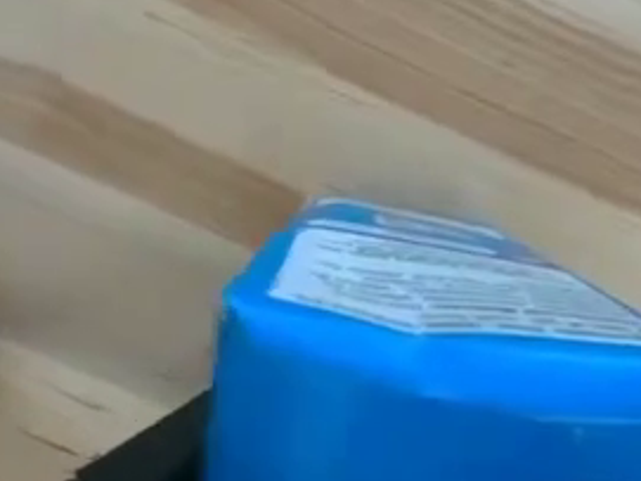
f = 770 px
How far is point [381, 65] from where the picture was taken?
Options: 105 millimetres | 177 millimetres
177 millimetres
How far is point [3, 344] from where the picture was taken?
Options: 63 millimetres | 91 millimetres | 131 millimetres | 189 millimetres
189 millimetres
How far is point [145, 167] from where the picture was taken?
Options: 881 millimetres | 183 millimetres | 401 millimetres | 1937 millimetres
183 millimetres
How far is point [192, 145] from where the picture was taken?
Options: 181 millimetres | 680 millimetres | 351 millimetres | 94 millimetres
181 millimetres
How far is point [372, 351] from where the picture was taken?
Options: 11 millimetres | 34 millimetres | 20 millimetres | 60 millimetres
60 millimetres
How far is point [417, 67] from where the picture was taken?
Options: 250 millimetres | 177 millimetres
177 millimetres
